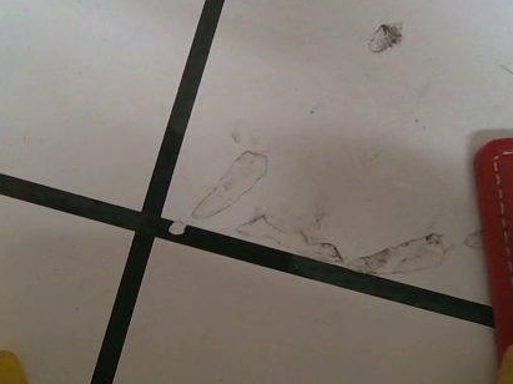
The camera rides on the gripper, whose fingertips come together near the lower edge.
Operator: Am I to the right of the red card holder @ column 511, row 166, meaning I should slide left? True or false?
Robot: false
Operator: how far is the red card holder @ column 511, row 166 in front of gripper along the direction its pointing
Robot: 2.3 centimetres
